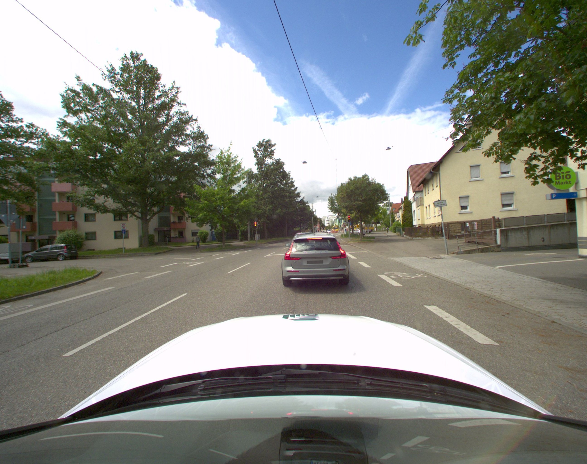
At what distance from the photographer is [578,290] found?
5205mm

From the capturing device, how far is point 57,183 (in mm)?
31064

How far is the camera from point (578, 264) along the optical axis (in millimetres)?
7790

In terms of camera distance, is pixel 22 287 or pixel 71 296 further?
pixel 22 287

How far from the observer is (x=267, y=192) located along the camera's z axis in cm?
4113

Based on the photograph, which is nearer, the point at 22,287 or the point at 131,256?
the point at 22,287

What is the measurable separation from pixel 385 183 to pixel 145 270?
21736 millimetres

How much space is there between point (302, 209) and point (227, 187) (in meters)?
27.9

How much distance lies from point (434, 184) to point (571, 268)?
837 inches

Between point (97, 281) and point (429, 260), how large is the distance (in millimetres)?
14283

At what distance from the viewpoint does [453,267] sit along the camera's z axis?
8.47m

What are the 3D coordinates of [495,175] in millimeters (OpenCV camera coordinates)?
(18790, -5157, 20826)

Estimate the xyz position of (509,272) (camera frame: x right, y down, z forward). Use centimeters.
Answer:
(693, 135, 718)

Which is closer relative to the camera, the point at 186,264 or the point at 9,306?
the point at 9,306

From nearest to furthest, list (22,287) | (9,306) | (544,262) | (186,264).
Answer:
1. (9,306)
2. (22,287)
3. (544,262)
4. (186,264)

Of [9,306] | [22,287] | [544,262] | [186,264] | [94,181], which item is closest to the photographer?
[9,306]

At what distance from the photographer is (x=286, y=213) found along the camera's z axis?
49655 mm

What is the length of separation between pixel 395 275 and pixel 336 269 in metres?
3.08

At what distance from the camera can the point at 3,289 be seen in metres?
6.59

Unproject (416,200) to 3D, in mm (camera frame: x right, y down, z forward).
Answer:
(18959, -4826, 35099)

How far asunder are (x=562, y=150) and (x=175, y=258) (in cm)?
1999

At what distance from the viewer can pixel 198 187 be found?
27.0 metres

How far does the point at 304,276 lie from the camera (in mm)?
5430
